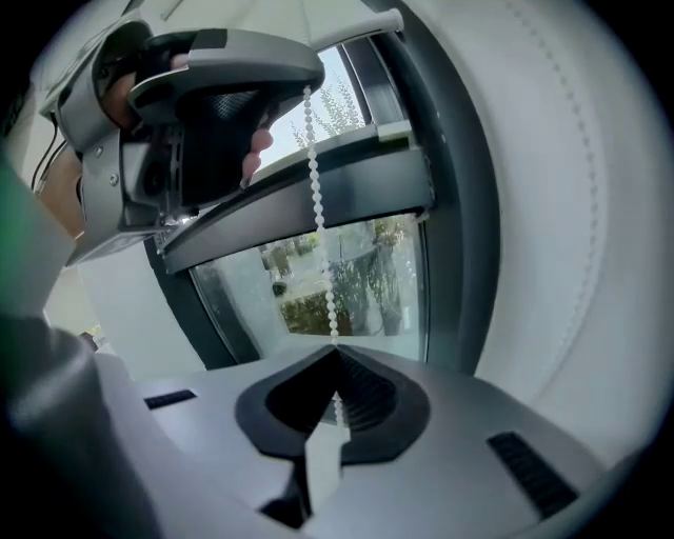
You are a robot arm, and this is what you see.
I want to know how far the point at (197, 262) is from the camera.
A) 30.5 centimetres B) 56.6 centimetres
A) 30.5 centimetres
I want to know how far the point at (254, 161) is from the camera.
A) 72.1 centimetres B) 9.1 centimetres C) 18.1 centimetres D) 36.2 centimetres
B) 9.1 centimetres
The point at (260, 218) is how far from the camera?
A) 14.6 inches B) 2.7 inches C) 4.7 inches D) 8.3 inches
D) 8.3 inches
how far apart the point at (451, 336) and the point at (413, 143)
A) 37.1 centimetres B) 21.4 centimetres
B) 21.4 centimetres
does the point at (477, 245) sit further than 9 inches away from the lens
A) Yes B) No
B) No
